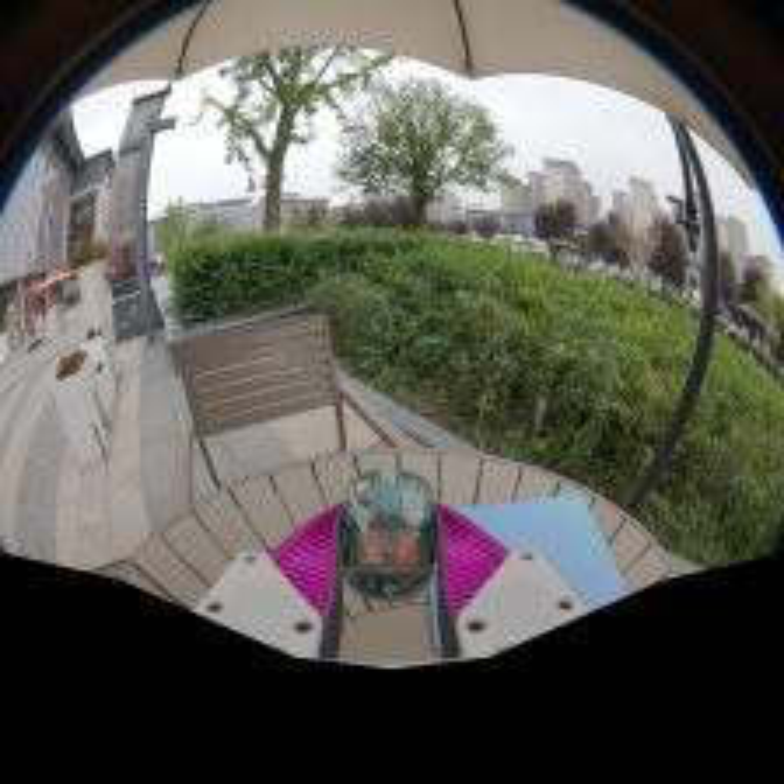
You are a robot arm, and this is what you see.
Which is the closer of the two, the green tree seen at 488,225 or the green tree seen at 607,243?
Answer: the green tree seen at 607,243
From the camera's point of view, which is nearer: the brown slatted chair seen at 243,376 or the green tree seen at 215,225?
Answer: the brown slatted chair
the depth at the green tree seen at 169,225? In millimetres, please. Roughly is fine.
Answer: around 3444 mm
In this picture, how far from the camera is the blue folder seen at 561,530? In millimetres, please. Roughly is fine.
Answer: around 350 mm
